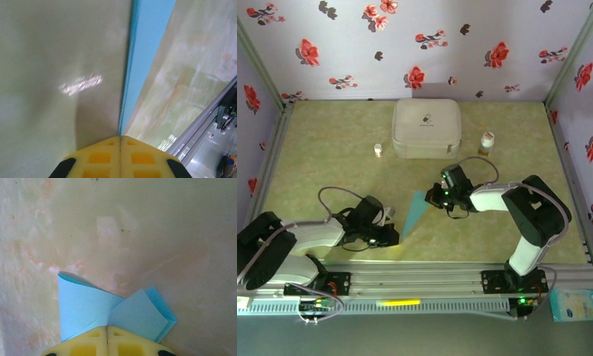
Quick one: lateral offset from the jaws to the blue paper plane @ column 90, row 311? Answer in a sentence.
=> My estimate is 1.0 cm left.
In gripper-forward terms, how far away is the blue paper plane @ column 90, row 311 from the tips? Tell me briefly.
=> 1.1 cm more.
